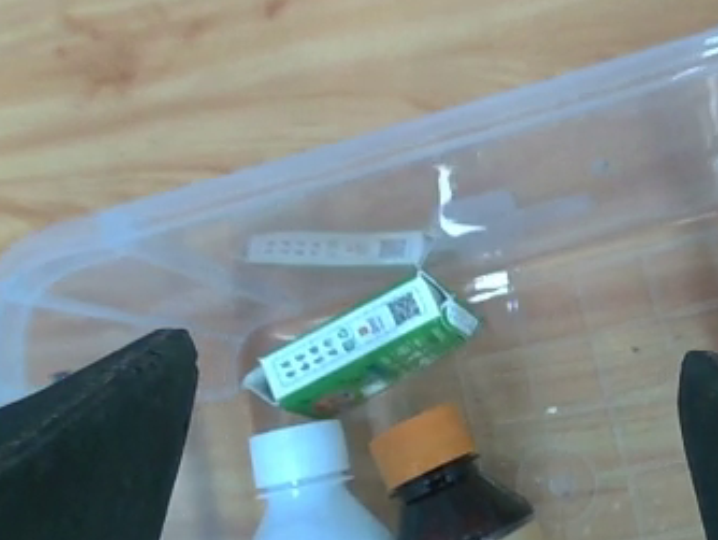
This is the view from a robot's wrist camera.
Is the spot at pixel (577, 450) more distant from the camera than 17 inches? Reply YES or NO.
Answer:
NO
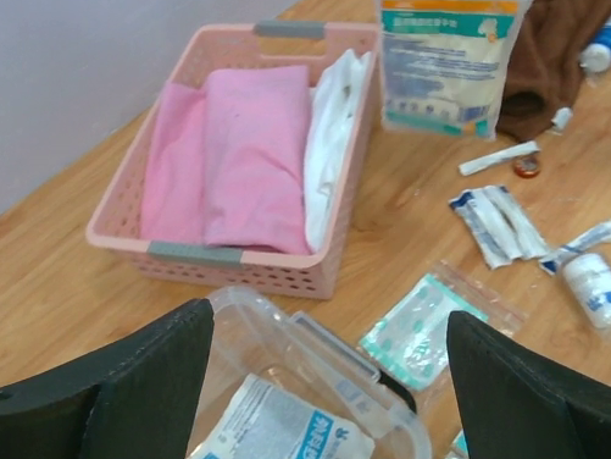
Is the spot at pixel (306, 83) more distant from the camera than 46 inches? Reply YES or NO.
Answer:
NO
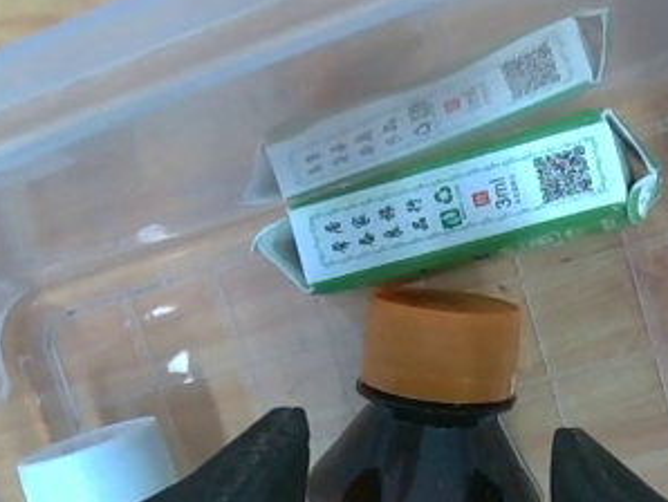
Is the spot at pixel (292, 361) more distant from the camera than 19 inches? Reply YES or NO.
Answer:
NO
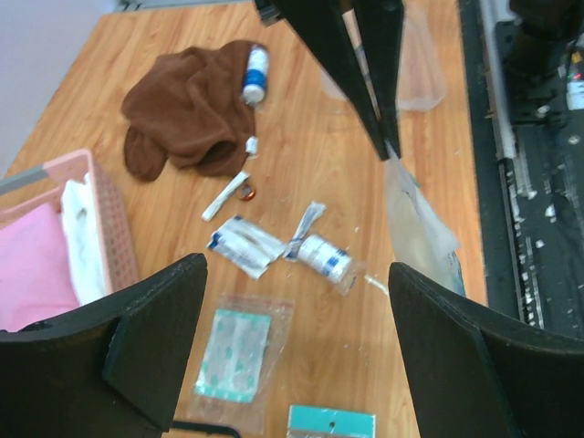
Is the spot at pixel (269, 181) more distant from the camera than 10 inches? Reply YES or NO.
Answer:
YES
